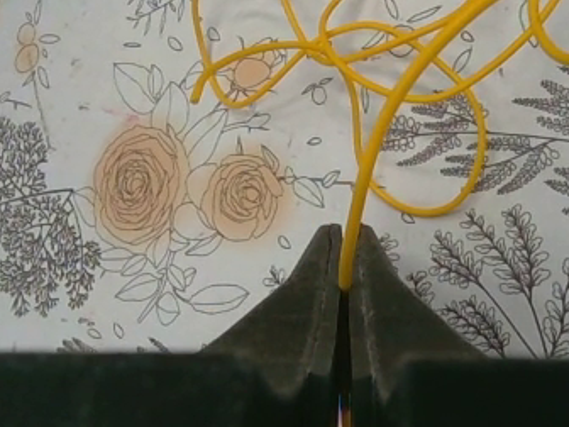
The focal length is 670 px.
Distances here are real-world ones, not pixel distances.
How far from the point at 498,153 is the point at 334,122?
0.05 metres

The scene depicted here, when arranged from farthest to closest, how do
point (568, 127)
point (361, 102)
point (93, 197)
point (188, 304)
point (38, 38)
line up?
point (38, 38) → point (93, 197) → point (188, 304) → point (361, 102) → point (568, 127)

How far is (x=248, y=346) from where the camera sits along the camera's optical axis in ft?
0.27

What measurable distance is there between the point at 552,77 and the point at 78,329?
0.546 ft

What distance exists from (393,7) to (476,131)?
0.04 m

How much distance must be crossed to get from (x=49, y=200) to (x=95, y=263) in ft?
0.11

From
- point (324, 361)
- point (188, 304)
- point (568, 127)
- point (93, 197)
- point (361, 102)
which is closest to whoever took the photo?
point (324, 361)

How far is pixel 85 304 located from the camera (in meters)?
0.23

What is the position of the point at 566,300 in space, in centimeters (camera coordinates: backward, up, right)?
(-15.0, -2.0, 6.5)

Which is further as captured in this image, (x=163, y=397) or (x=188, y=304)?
(x=188, y=304)

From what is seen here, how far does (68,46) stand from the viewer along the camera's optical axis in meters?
0.25

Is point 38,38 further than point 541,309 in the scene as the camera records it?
Yes

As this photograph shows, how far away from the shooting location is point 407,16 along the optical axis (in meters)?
0.18

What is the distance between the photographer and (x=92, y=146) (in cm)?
23.4

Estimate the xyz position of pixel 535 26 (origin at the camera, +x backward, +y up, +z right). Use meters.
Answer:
(-0.155, 0.046, 0.061)

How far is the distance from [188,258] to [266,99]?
2.12 inches

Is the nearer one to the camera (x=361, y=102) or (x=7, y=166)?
(x=361, y=102)

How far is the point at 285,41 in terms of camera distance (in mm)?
195

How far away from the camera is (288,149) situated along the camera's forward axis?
19.3 centimetres

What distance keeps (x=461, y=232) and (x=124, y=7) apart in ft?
0.47

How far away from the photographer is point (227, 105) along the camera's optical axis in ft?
0.68

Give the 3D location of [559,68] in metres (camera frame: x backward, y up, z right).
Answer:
(-0.155, 0.035, 0.067)

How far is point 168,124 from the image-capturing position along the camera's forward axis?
21.8 centimetres
